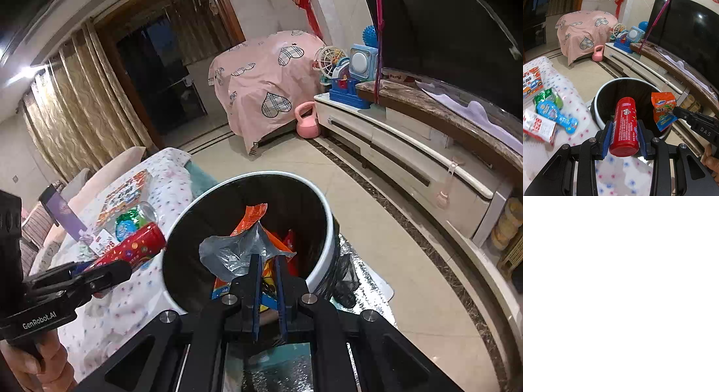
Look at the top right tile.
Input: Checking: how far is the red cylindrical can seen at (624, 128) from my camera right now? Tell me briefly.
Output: Close to 90mm.
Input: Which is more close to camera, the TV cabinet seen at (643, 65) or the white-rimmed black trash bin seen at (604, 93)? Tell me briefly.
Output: The white-rimmed black trash bin is nearer the lens.
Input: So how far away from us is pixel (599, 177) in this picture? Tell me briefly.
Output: 121mm, roughly.
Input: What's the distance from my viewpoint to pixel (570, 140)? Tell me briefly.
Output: Roughly 158mm.
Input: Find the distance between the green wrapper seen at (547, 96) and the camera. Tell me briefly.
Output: About 183mm.
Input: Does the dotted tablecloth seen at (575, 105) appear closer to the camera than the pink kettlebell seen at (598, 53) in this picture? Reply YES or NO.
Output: YES
